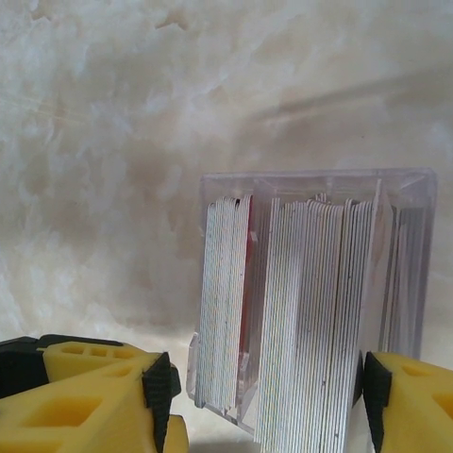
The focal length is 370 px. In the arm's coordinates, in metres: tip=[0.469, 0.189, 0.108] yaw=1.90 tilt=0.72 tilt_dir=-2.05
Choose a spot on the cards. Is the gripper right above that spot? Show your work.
Cards: at (303, 311)
Where the gripper would land: (313, 345)
Offset right in the image ≈ -0.003 m
Offset up in the image ≈ 0.010 m
Image right, in the arm's axes = (cos(yaw), sin(yaw)) = (cos(1.90), sin(1.90)) = (-0.323, 0.946)
Image up, in the arm's axes = (-sin(yaw), cos(yaw)) = (-0.946, -0.323)
Move = offset right · image right + offset up · image up = -0.003 · (-0.323, 0.946) + 0.010 · (-0.946, -0.323) = (-0.008, -0.006) m
Target = tip + move = (0.469, 0.189) + (-0.008, -0.006) = (0.461, 0.183) m
Length of the move = √((-0.008)² + (-0.006)²) = 0.010 m
Lined up (within 0.02 m)? 0.010 < 0.02, so yes
